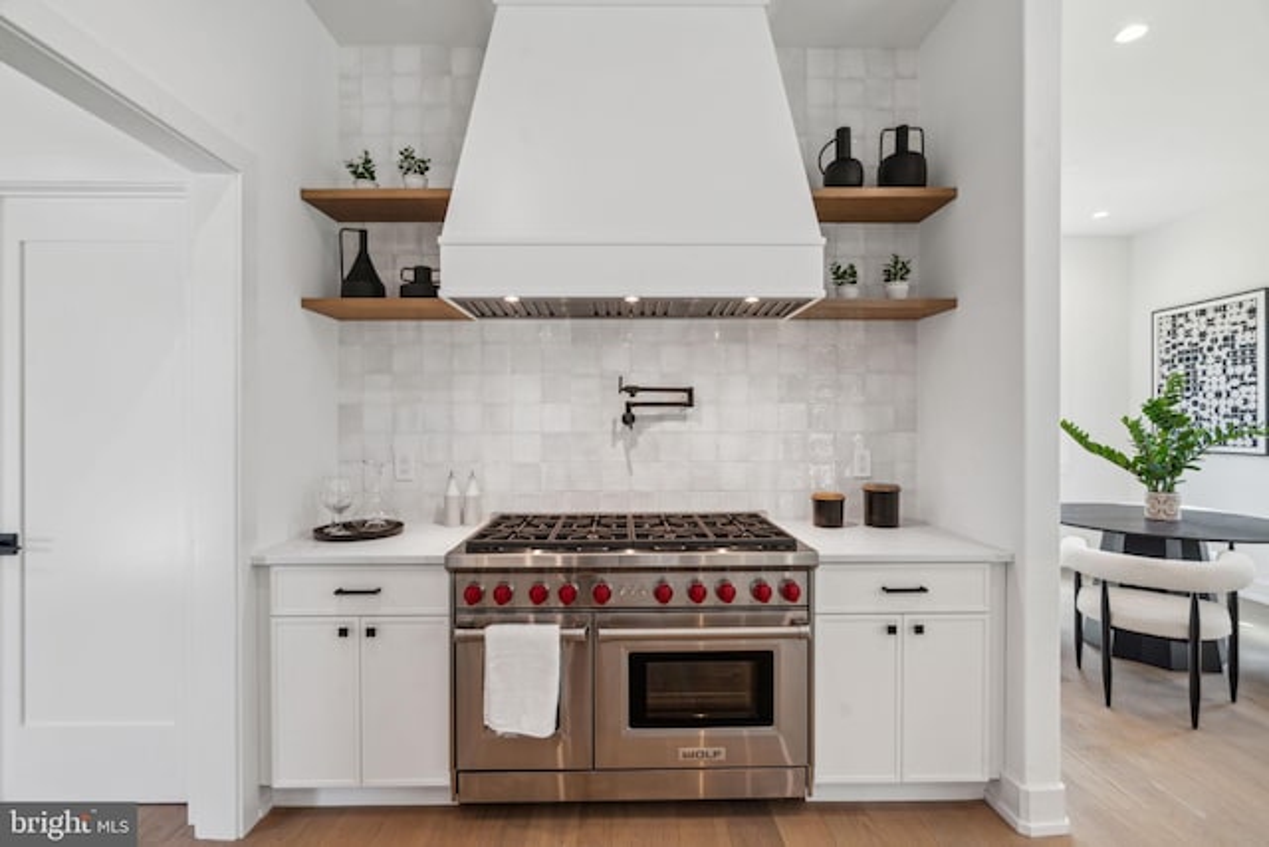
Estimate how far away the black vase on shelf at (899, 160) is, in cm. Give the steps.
Edge pixels: (901, 124), (901, 187)
Physical size: about 26.6 cm
Size in pixels = 187 - 124 = 63 px
Focal length: about 640 px
Distance from the camera = focal length * physical size / size in pixels = 640 * 26.6 / 63 = 270.2 cm
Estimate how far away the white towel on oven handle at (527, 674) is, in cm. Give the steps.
Edge pixels: (522, 624), (522, 737)
Physical size: about 38.5 cm
Size in pixels = 737 - 624 = 113 px
Distance from the camera = focal length * physical size / size in pixels = 640 * 38.5 / 113 = 218.1 cm
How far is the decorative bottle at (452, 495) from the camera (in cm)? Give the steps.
Edge pixels: (452, 471), (452, 526)
Physical size: about 24.2 cm
Size in pixels = 526 - 471 = 55 px
Distance from the camera = focal length * physical size / size in pixels = 640 * 24.2 / 55 = 281.6 cm
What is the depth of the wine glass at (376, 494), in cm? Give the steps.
Edge pixels: (375, 460), (375, 522)
Physical size: about 28.2 cm
Size in pixels = 522 - 460 = 62 px
Distance from the camera = focal length * physical size / size in pixels = 640 * 28.2 / 62 = 291.1 cm
